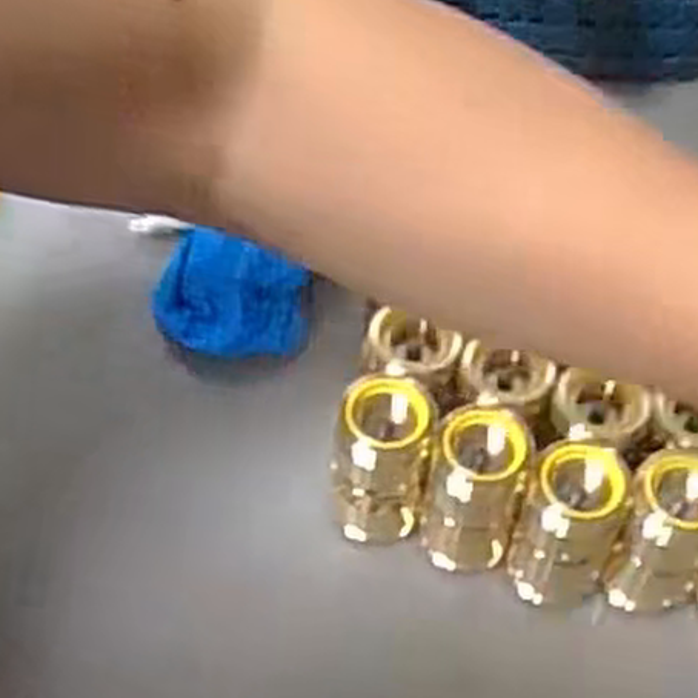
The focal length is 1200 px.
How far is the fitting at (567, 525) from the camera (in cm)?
38.7
